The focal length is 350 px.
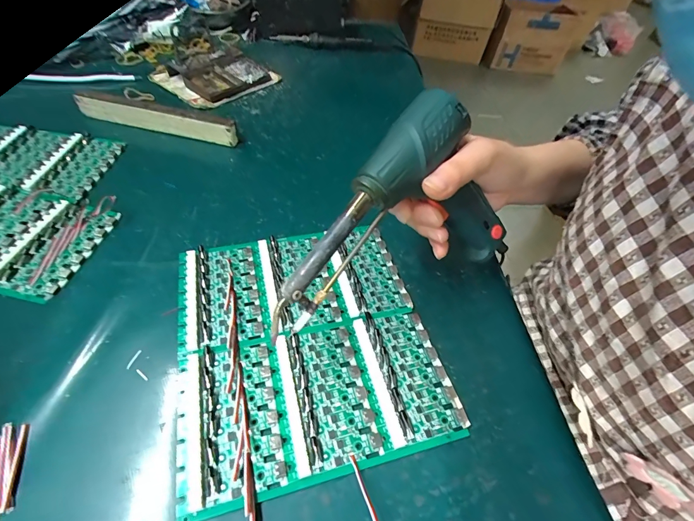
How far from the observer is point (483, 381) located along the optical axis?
267mm

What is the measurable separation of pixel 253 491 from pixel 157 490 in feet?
0.189

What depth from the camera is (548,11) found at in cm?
199.4

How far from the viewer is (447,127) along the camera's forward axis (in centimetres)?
23.0

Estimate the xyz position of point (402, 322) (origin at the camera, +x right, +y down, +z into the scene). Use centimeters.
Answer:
(4.6, 5.2, 29.4)

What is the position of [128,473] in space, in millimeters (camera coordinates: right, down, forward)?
(-134, 131, 215)

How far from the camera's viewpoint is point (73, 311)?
278 mm

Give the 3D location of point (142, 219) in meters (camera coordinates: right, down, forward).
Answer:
(-0.201, -0.040, 0.345)

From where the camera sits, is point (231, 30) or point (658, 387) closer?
point (658, 387)

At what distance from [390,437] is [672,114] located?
24.8 centimetres

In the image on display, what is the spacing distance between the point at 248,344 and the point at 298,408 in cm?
6.3

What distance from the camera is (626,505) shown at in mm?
238

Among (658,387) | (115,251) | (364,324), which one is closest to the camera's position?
(658,387)

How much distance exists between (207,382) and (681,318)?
0.891 feet

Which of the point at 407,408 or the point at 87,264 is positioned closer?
the point at 407,408

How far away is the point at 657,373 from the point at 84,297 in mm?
385

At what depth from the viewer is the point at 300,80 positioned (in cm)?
55.9

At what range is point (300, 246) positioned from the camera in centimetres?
33.7

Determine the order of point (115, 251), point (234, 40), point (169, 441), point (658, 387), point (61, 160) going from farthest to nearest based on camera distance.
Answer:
1. point (234, 40)
2. point (61, 160)
3. point (115, 251)
4. point (169, 441)
5. point (658, 387)

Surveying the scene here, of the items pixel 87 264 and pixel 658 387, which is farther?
pixel 87 264

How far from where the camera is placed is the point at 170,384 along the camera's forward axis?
0.250 metres

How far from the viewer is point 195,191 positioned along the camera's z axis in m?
0.380

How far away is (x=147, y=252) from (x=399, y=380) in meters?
0.250
